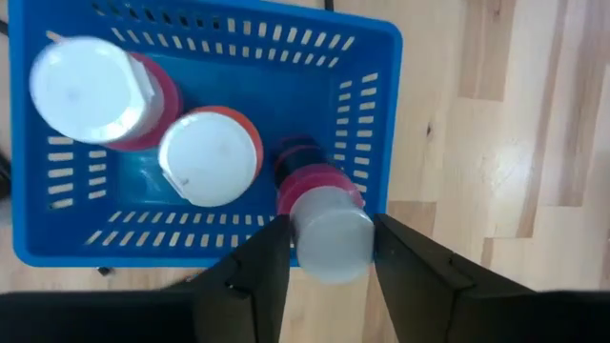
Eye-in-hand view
Quick sanity check: the spot at <582, 143> more than 100 millimetres out from the camera? yes
What's the camera's distance to the spot at <575, 271>? Use a full sentence. Relative to the camera, the spot at <575, 271> sits at a depth of 254 millimetres.
how much deeper in the frame is the spot at <148, 171> than the spot at <86, 116>
Use a full sentence. Seen from the camera, the spot at <148, 171> lies further off than the spot at <86, 116> by about 98 millimetres.
Please determine whether the spot at <331, 34> is closer to the camera than the spot at <306, 109>. yes
Checking: how far is the spot at <75, 59> from my camera right now? Tell me briefly. The spot at <75, 59> sits 76 millimetres from the camera.
